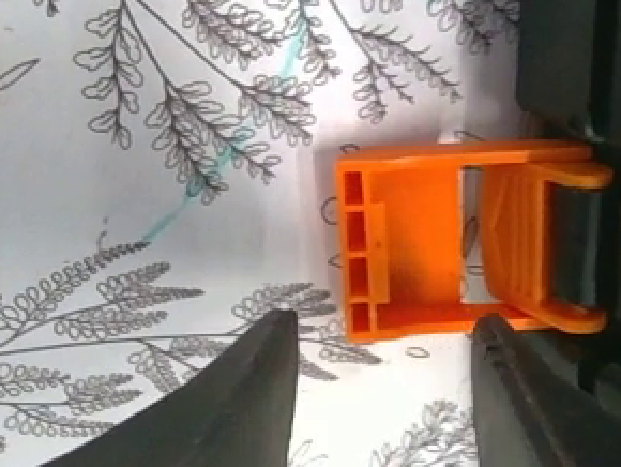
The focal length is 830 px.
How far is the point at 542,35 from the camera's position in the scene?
0.482 ft

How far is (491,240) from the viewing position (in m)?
0.161

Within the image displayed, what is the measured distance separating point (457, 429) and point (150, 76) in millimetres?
102

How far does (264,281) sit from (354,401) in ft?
0.114

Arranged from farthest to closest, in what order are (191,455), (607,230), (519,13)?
1. (519,13)
2. (607,230)
3. (191,455)

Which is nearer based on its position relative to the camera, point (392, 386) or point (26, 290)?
point (26, 290)

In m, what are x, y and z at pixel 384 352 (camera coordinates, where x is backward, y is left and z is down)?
(-0.173, -0.016, 0.025)

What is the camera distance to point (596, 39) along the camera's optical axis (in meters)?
0.130

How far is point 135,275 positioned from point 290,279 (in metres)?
0.029

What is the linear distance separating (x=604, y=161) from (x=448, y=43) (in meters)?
0.039

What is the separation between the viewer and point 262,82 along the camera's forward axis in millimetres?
148

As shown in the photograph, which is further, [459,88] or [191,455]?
[459,88]

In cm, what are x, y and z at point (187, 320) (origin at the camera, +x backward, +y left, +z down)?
(-15.6, 2.2, 1.6)

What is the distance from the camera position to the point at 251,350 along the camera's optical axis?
12.5 cm

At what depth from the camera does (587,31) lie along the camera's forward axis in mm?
131

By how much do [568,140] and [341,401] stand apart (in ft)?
0.230

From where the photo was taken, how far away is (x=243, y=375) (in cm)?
11.2

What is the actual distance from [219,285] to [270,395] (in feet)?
0.096

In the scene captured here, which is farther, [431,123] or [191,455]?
[431,123]

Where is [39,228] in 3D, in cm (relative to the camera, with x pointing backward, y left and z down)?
(-14.3, 4.4, -0.1)

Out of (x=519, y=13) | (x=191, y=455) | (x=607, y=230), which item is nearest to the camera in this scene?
(x=191, y=455)

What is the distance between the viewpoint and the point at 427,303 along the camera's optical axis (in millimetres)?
163

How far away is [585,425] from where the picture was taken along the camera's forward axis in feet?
0.298
